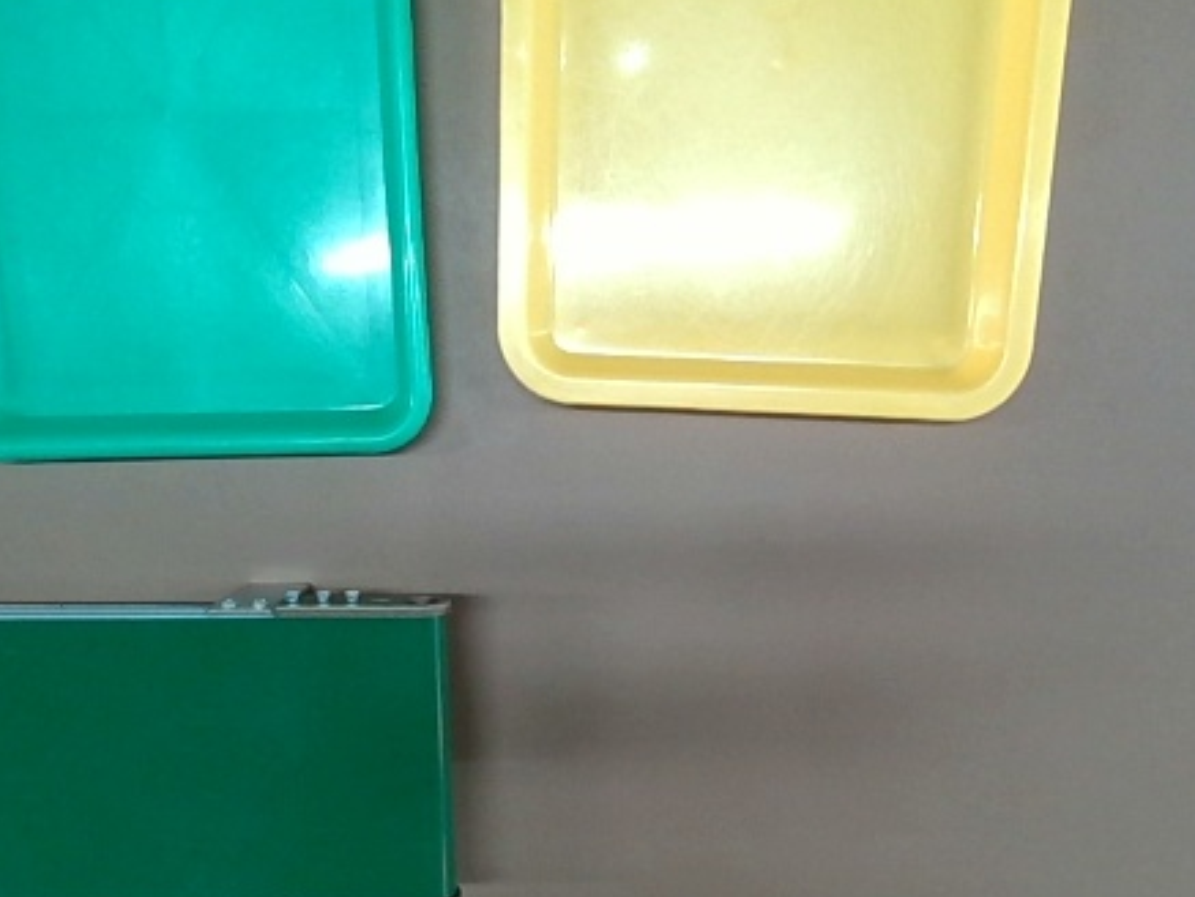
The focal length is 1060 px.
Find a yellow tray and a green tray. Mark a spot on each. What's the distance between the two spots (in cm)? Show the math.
Yellow tray: at (777, 127), depth ~ 52.5 cm
Green tray: at (151, 118), depth ~ 52.4 cm
Offset across the image ~ 31.3 cm
Depth offset = 52.5 - 52.4 = 0.1 cm
Total distance = sqrt(offset across the image**2 + depth offset**2) = sqrt(31.3**2 + 0.1**2) = 31.3 cm
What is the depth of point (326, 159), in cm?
52.8
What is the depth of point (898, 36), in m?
0.517
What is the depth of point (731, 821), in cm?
59.8
